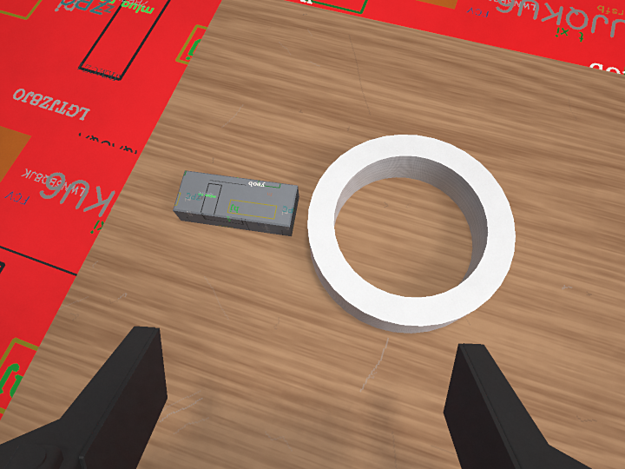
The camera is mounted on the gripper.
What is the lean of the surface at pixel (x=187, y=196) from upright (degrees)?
90
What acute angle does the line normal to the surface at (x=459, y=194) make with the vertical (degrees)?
90
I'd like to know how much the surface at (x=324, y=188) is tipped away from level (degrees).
0
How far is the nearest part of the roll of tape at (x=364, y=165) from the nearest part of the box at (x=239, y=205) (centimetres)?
0.9
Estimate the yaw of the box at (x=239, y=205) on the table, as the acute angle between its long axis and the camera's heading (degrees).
76
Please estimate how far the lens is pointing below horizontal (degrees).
69
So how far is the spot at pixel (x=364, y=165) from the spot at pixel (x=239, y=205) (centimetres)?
6.9
